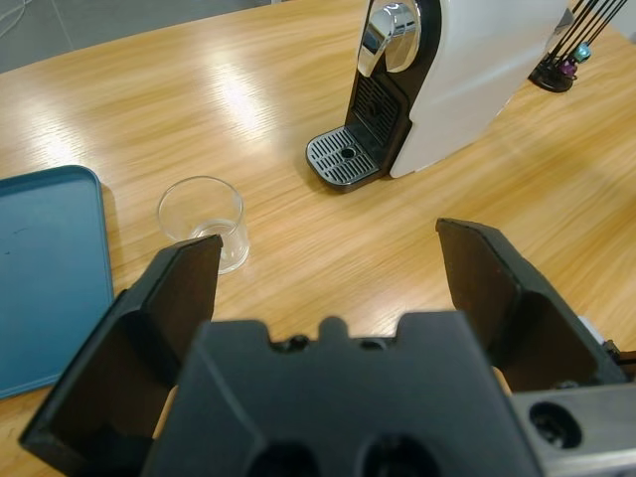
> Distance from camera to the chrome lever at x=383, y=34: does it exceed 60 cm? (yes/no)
no
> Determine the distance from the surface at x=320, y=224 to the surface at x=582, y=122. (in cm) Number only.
53.3
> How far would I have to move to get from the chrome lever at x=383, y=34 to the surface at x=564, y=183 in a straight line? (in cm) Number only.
38.7
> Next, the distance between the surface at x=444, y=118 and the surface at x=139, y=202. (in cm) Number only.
36.2
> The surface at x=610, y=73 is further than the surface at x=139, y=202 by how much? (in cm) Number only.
26.9
